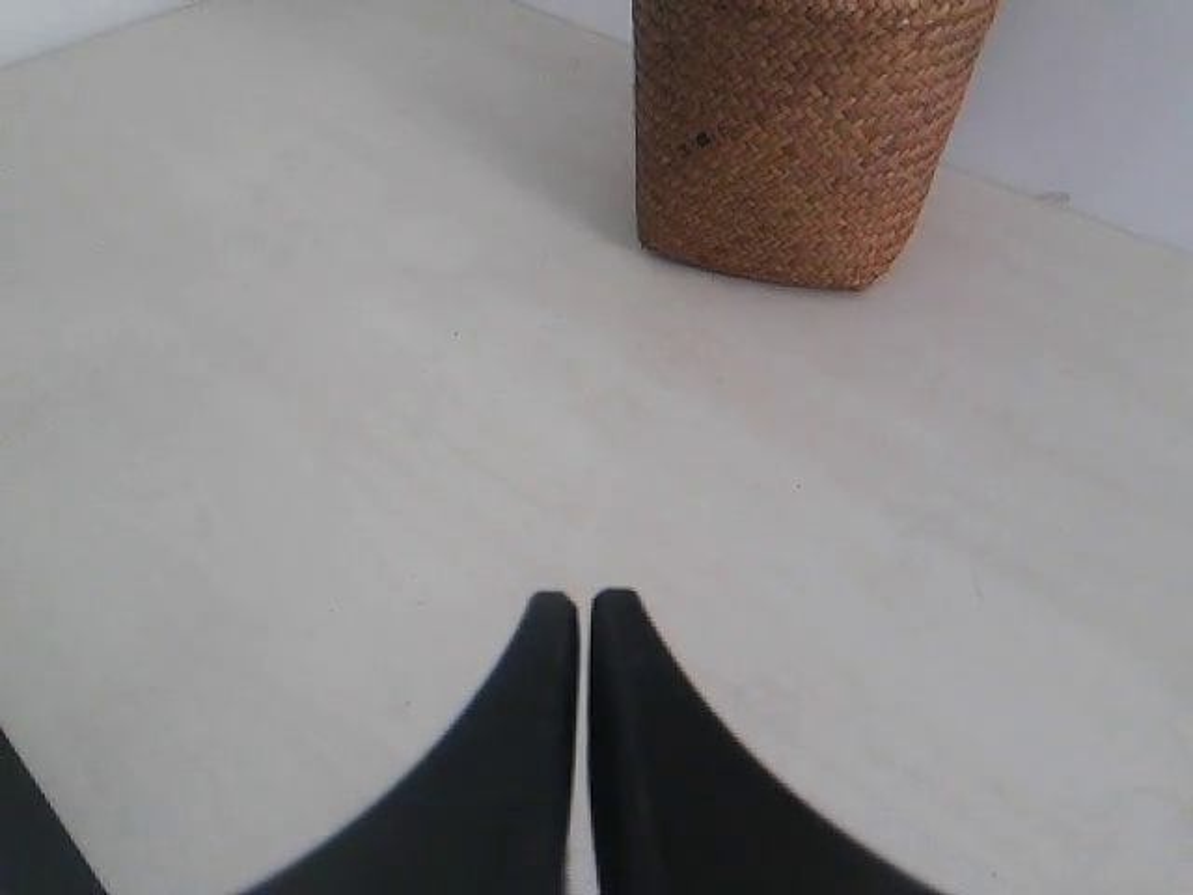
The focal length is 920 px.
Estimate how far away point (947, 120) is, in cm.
52.0
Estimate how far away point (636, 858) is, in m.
0.064
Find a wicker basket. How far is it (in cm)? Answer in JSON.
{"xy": [802, 129], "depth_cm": 49.1}
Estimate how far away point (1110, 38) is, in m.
0.552
